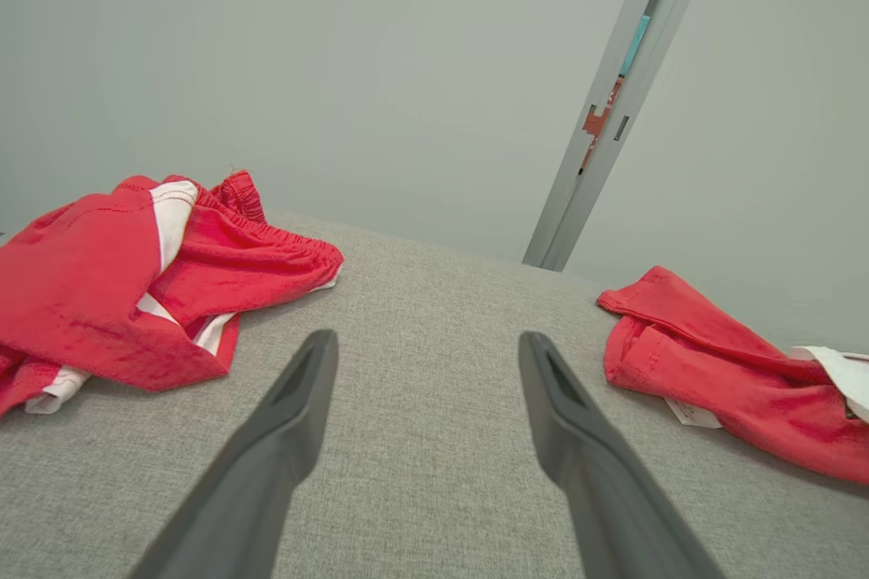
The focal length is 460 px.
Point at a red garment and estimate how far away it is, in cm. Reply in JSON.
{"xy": [112, 292], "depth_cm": 21.1}
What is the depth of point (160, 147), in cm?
68.7
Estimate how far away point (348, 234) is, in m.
0.42
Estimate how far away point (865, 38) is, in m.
0.56
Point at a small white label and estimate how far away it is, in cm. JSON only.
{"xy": [694, 416], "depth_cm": 28.7}
